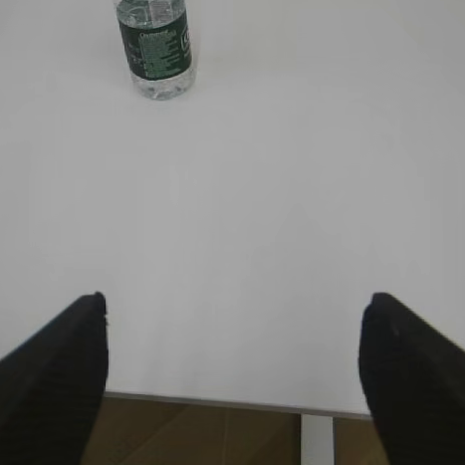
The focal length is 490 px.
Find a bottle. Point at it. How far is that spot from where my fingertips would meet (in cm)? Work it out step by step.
Where the fingertips would meet: at (230, 310), depth: about 12.1 cm
Bottle: at (153, 47), depth: about 41.4 cm
Ahead = object depth - fingertip depth = 41.4 - 12.1 = 29.3 cm
Right of the fingertips: about -6.8 cm
Down from the fingertips: about -16.1 cm
Straight-line distance = sqrt(ahead^2 + right^2 + down^2) = sqrt(29.3^2 + (-6.8)^2 + (-16.1)^2) = 34.1 cm
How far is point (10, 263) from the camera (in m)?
0.367
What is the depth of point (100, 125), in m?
0.447
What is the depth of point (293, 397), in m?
0.313
